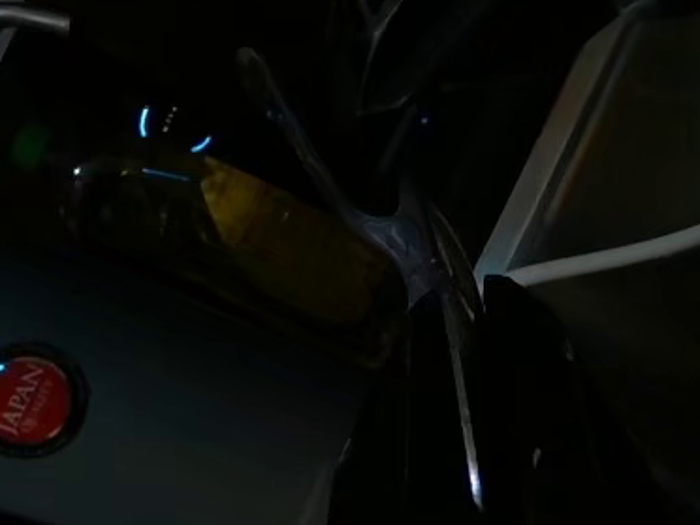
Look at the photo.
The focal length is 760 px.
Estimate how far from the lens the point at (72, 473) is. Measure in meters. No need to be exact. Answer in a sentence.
The point at (72, 473) lies at roughly 0.34 meters from the camera.
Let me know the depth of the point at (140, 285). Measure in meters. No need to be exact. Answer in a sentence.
Relative to the camera, the point at (140, 285) sits at a depth of 0.37 meters.
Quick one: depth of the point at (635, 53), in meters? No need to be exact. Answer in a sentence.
From the look of it, the point at (635, 53) is 0.42 meters from the camera.
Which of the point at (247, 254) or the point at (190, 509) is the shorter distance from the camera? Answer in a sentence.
In this photo, of the point at (247, 254) and the point at (190, 509), the one closer to the camera is the point at (190, 509).
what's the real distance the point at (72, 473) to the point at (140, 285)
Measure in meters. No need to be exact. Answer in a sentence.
The point at (72, 473) and the point at (140, 285) are 0.09 meters apart.
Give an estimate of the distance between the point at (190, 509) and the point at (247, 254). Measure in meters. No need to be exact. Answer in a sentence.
Between the point at (190, 509) and the point at (247, 254), the distance is 0.18 meters.
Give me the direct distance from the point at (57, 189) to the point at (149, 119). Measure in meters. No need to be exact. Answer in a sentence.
The point at (57, 189) and the point at (149, 119) sit about 0.07 meters from each other.
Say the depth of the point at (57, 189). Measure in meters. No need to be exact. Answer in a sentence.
The point at (57, 189) appears at a camera distance of 0.46 meters.
